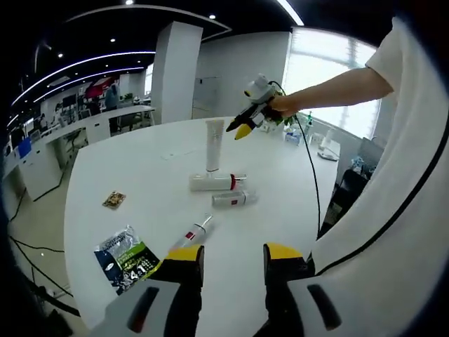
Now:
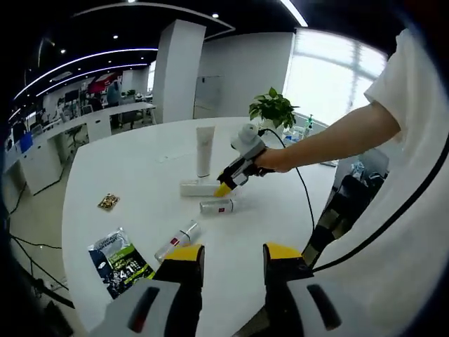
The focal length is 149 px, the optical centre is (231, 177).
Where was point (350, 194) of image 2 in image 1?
[351, 187]
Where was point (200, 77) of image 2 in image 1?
[198, 78]
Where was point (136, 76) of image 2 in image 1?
[133, 80]
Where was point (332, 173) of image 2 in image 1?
[335, 168]
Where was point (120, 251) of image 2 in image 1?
[129, 250]
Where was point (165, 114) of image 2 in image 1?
[164, 116]
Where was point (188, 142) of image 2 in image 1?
[192, 140]
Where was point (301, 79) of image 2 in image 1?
[298, 78]
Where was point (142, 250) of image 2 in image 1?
[154, 248]
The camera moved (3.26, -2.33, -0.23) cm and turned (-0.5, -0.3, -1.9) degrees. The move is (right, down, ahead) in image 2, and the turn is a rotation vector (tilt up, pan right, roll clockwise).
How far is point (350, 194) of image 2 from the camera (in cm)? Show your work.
Same point in image 1: (351, 187)
Lens distortion: too large to triangulate
Depth by eye ≈ 96.3 cm
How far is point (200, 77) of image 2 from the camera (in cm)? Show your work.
Same point in image 1: (198, 78)
Lens distortion: too large to triangulate
Depth by eye ≈ 300.4 cm
